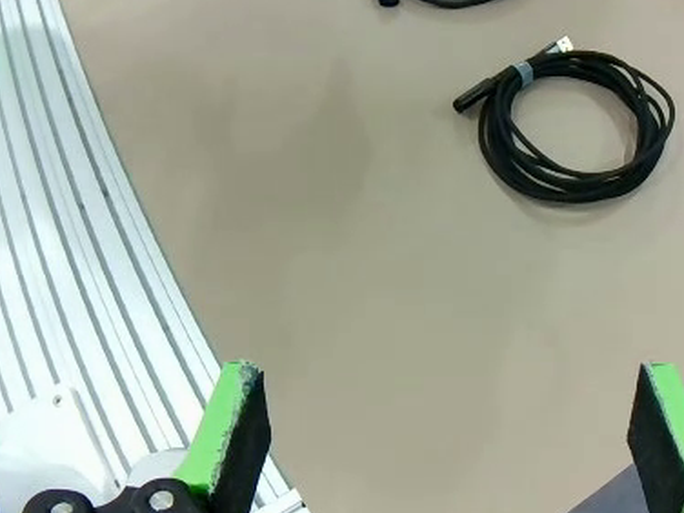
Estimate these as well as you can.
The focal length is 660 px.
Operator: what is distance between the point at [450, 304] and the point at [146, 4]
Measure in centimeters. Answer in a sentence.
Robot: The point at [450, 304] and the point at [146, 4] sit about 38.8 centimetres from each other.
Operator: Compute the depth of the point at [450, 304] in camera coordinates. Measure in centimeters. Answer in a sentence.
Robot: Relative to the camera, the point at [450, 304] sits at a depth of 41.3 centimetres.
Operator: How far into the scene is the point at [439, 390], counting from the camera (centimeters)? Answer in a sentence.
Robot: The camera sees the point at [439, 390] at a depth of 39.1 centimetres.
Operator: 80 centimetres: is the point at [570, 432] farther than that from the camera? Yes or no?
Robot: no
